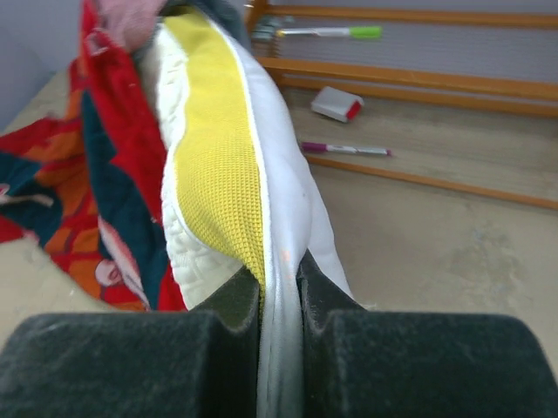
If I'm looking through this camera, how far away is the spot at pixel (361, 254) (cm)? About 46.2 cm.
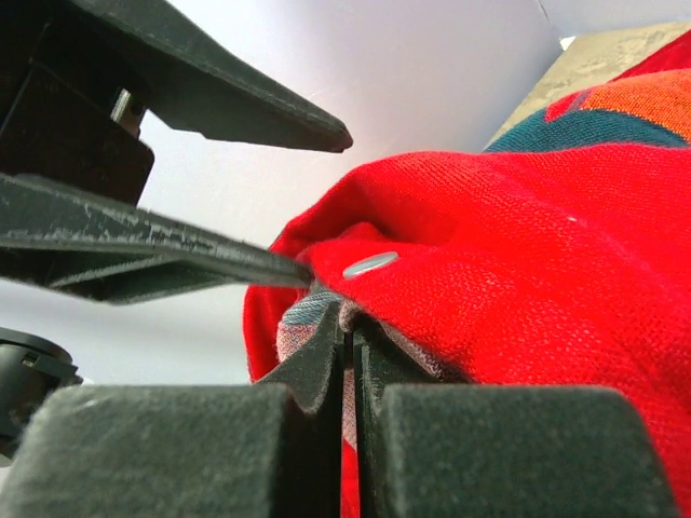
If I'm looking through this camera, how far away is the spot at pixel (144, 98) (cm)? About 14.4 cm.
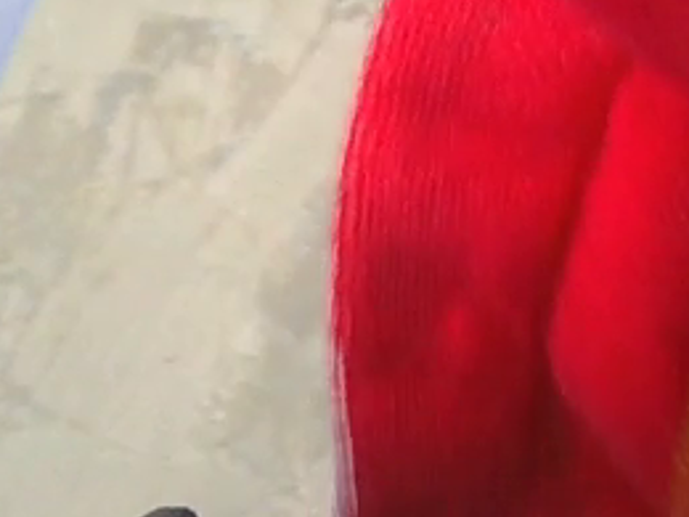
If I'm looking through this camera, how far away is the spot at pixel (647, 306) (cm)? About 10.6 cm.
